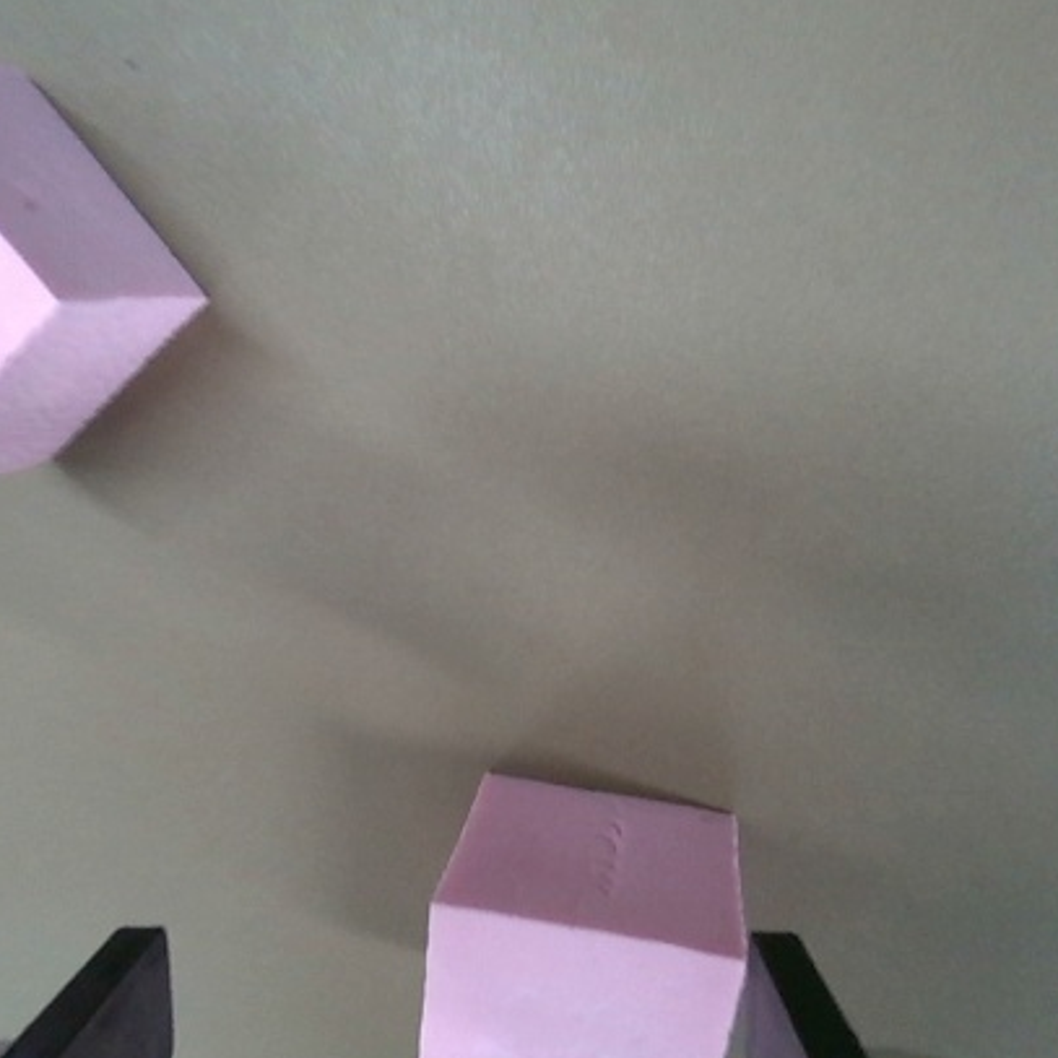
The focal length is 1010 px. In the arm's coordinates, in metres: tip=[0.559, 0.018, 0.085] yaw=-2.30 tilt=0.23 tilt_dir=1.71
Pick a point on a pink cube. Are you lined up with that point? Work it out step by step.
Pink cube: at (578, 989)
Going straight down, the gripper lands at: (534, 759)
Gap right in the image ≈ 0.016 m
Gap up in the image ≈ -0.023 m
Image right, in the arm's axes = (cos(yaw), sin(yaw)) = (cos(-2.30), sin(-2.30)) = (-0.666, -0.746)
Image up, in the arm's axes = (-sin(yaw), cos(yaw)) = (0.746, -0.666)
Move = gap right × image right + gap up × image up = 0.016 × (-0.666, -0.746) + (-0.023) × (0.746, -0.666) = (-0.028, 0.003) m
New position = tip + move = (0.559, 0.018) + (-0.028, 0.003) = (0.531, 0.021) m
Distance to move = √((-0.028)² + 0.003²) = 0.028 m
Lined up (within 0.02 m)? 0.028 ≥ 0.02, so no
